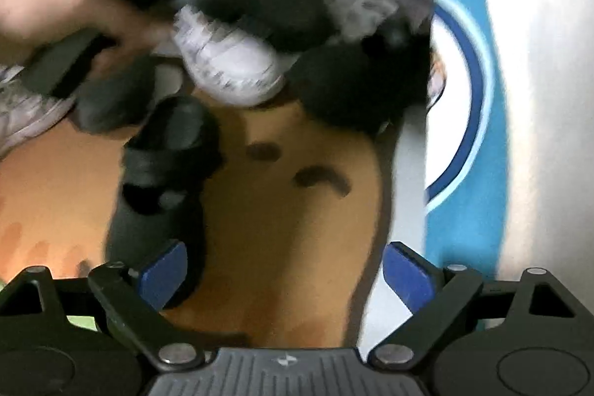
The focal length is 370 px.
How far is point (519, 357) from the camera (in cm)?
5.0
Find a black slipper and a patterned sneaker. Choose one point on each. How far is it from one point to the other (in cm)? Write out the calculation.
Black slipper: at (169, 160), depth ~ 35.8 cm
Patterned sneaker: at (227, 62), depth ~ 43.5 cm
Offset in the image plane ~ 12.9 cm
Depth offset = 43.5 - 35.8 = 7.7 cm
Straight-line distance = sqrt(offset in the image plane**2 + depth offset**2) = sqrt(12.9**2 + 7.7**2) = 15.0 cm
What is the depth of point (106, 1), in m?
0.159
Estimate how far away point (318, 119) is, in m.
0.418
